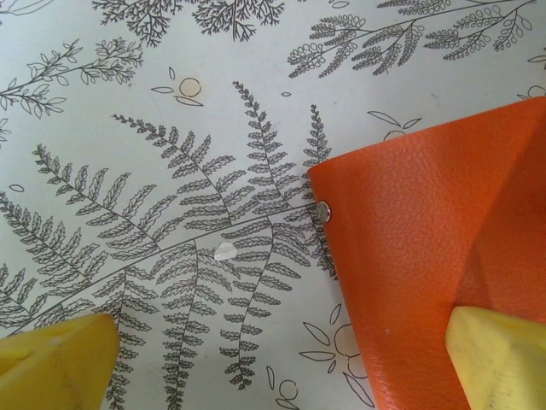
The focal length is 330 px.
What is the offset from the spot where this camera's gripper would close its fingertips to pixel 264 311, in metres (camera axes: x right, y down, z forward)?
(-0.005, -0.001, 0.012)

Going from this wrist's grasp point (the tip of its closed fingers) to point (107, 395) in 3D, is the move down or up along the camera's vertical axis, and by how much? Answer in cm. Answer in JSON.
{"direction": "down", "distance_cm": 2.5}

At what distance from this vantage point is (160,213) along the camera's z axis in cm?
11.0

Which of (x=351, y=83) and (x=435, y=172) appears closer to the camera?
(x=435, y=172)

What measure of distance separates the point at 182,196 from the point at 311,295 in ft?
0.175

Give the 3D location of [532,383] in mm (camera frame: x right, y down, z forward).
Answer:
(50, 34, 64)

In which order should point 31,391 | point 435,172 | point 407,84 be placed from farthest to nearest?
1. point 407,84
2. point 435,172
3. point 31,391

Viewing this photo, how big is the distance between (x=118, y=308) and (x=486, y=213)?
0.116 m

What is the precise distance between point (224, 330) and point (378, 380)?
0.048 meters

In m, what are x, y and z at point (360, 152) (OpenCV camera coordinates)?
(0.025, -0.016, 0.097)

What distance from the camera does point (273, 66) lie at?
0.117 metres

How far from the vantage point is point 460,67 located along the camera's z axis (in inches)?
4.55

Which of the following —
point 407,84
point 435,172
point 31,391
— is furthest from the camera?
point 407,84

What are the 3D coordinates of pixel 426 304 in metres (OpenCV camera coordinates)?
(0.042, 0.028, 0.093)

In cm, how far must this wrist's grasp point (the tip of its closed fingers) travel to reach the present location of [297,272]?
1.9

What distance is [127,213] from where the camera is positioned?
0.111 meters

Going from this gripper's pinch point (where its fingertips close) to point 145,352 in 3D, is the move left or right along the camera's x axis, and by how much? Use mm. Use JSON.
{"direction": "left", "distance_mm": 43}

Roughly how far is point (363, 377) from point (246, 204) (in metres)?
0.066

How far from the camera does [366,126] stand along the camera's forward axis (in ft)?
0.372

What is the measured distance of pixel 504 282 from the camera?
92mm

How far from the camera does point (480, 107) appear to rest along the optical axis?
114 millimetres

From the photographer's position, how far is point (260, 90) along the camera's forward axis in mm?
116

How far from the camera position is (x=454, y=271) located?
0.304ft

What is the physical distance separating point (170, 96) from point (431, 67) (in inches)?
3.63

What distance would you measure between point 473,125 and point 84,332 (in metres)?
0.118

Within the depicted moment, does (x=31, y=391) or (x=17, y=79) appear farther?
(x=17, y=79)

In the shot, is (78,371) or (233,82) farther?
(233,82)
